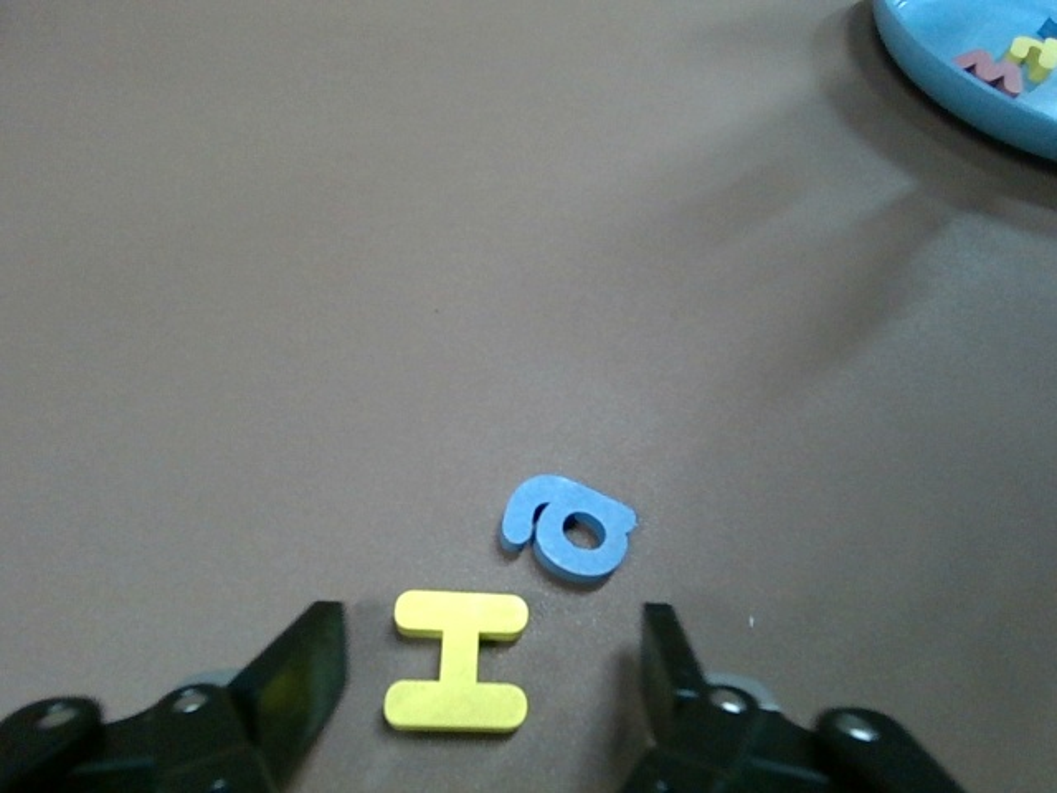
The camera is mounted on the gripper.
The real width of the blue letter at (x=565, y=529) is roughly 3.3 cm.
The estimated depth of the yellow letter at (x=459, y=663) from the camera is 14.6 cm.
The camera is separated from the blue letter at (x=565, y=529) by 17.3 cm.
